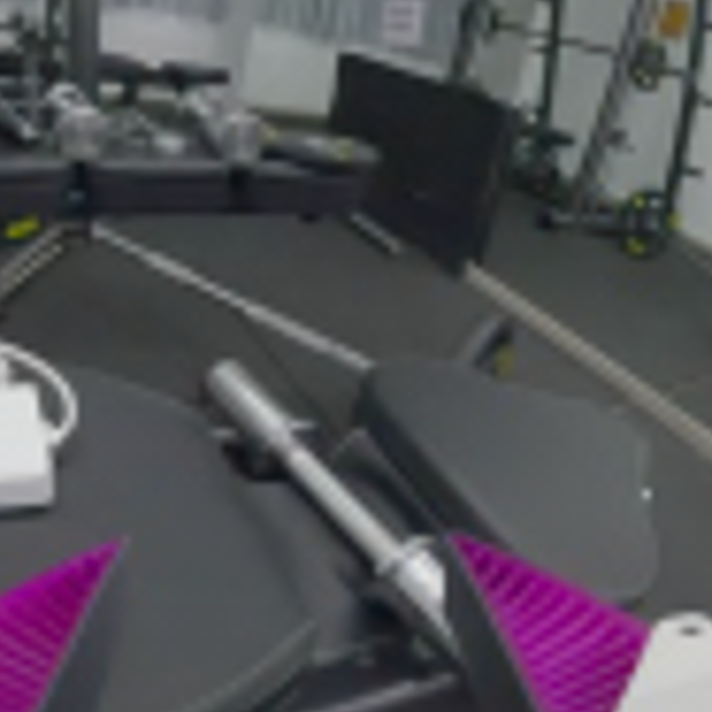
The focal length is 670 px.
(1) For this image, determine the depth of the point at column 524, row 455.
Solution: 601 mm.
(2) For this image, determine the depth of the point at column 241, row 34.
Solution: 4325 mm.
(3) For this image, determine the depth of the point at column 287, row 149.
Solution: 1008 mm.
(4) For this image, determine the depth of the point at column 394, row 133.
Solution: 2867 mm.
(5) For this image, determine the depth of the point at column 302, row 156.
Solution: 1007 mm.
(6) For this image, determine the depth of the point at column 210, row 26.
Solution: 4299 mm.
